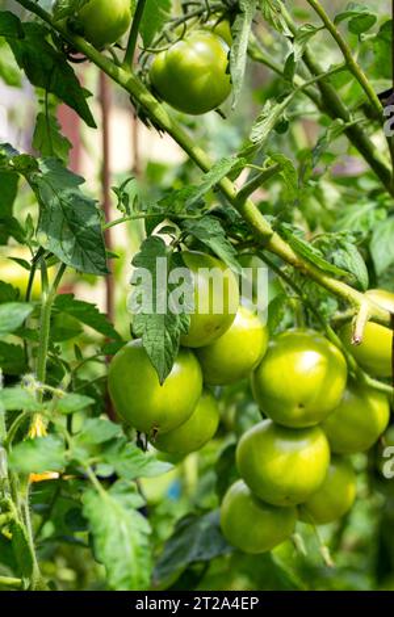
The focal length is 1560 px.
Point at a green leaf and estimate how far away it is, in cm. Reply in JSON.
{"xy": [158, 305], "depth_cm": 103.0}
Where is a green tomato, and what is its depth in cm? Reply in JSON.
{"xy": [150, 391], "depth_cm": 108.7}
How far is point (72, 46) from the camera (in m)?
1.099
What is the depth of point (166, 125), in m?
1.101
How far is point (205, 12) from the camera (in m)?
1.204
